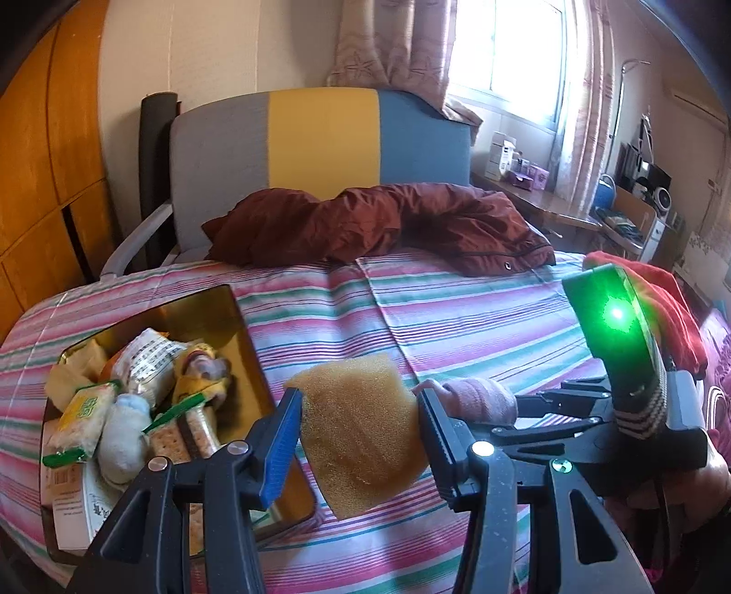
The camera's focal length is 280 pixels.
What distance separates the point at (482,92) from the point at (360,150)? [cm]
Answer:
~85cm
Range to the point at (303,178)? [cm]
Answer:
~87cm
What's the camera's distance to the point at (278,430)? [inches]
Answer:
~3in
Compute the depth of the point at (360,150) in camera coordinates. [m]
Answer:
~0.87m
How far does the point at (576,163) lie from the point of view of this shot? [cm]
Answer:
~112cm
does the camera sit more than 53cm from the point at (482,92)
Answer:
yes
